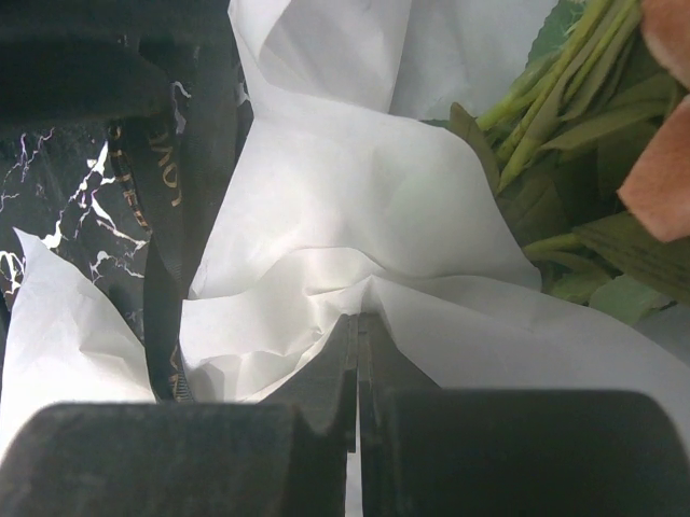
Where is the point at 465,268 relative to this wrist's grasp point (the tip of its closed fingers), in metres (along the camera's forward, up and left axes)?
(-0.028, 0.018, -0.026)

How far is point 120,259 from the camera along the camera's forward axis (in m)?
0.228

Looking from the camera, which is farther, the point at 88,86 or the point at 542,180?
the point at 88,86

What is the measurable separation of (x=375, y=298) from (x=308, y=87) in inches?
2.42

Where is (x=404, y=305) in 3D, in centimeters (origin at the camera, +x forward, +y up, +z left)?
(12.2, -1.2, -1.6)

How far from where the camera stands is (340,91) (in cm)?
13.3

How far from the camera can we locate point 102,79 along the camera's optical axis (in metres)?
0.150

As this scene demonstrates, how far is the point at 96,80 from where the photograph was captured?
0.148 m

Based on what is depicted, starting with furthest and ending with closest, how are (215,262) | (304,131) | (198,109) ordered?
(198,109), (215,262), (304,131)

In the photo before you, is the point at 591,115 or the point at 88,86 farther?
the point at 88,86

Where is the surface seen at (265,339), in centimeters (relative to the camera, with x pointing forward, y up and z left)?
(14.8, -2.6, 2.5)

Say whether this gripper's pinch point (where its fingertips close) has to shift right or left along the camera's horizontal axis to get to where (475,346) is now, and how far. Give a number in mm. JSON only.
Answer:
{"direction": "right", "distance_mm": 27}

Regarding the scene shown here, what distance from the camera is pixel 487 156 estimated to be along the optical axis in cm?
11.3

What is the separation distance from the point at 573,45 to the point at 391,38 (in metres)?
0.050

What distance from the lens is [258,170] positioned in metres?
0.139

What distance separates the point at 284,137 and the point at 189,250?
7.6cm

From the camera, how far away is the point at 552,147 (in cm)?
10.5

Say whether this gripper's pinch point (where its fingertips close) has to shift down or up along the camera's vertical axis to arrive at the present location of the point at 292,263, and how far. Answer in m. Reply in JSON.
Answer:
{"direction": "up", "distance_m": 0.019}

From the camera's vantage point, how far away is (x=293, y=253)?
0.467 ft

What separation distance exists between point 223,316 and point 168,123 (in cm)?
8.9

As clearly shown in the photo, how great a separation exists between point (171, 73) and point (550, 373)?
172mm

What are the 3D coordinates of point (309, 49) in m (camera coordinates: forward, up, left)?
(0.127, 0.057, 0.009)

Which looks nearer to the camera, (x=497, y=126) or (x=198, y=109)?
(x=497, y=126)

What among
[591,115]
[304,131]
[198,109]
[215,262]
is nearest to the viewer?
[591,115]

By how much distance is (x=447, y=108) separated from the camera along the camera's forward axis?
0.132 m

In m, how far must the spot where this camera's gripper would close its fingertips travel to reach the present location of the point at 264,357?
0.033
